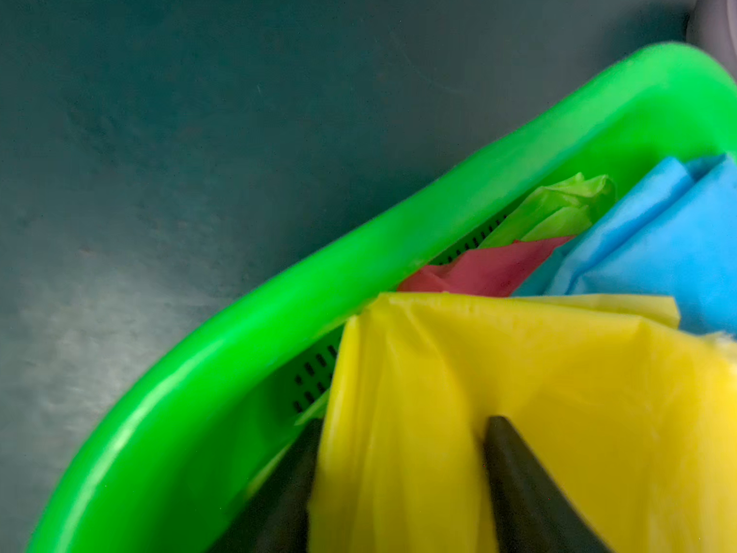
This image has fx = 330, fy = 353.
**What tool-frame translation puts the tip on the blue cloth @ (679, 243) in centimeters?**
Measured from the fingertips in the gripper frame, the blue cloth @ (679, 243) lies 11.3 centimetres right, 3.3 centimetres up and 6.2 centimetres forward.

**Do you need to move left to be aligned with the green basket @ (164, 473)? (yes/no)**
yes

